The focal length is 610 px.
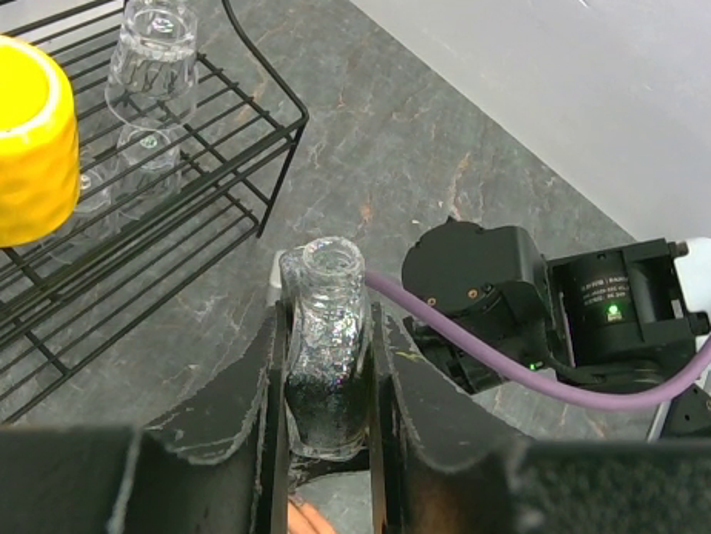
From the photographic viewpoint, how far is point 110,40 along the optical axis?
0.60 meters

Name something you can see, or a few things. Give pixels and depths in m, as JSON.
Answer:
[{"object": "open glitter bottle", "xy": [330, 334], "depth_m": 0.116}]

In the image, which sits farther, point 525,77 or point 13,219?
point 525,77

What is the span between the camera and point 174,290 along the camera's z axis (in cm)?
51.0

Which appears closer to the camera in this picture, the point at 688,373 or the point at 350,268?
the point at 350,268

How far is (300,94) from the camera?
68.8 cm

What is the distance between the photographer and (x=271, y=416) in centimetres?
10.3

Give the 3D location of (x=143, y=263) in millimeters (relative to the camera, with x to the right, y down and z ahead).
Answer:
(-182, -3, 513)

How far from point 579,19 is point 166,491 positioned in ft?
2.56

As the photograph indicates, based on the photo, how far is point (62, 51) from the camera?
0.54 meters

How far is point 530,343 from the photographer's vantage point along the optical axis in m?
0.32

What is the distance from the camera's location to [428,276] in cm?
32.1

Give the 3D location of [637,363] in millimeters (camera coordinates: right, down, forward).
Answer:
(151, 52, 326)

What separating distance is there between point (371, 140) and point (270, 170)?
0.14 meters

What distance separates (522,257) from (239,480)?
0.816 feet

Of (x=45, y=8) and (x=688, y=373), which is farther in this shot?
(x=45, y=8)

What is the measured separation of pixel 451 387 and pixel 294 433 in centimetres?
4.1

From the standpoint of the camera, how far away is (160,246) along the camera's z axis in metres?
0.53
